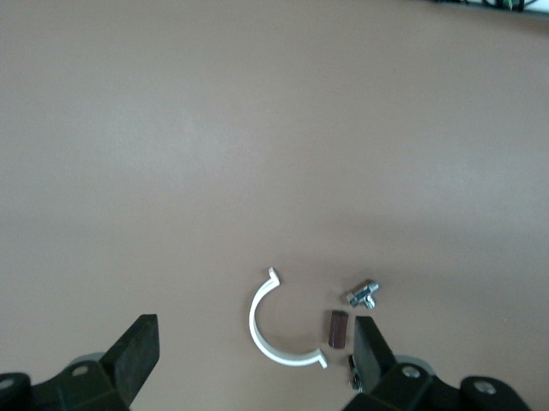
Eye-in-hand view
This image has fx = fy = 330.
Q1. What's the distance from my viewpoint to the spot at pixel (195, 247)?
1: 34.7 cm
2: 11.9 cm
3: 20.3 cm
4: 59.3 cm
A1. 4

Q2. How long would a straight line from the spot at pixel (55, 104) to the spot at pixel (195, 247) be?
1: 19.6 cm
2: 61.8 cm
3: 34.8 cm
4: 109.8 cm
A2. 3

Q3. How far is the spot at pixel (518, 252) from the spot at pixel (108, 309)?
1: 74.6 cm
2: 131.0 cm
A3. 1

